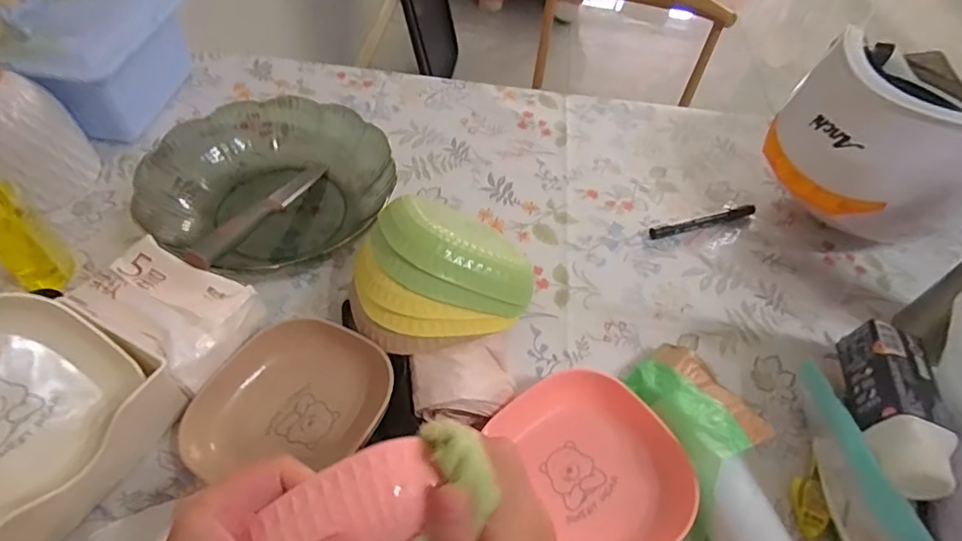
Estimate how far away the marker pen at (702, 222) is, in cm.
58.7
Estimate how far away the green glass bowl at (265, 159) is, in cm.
55.3
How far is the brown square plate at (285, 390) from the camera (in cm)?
40.7
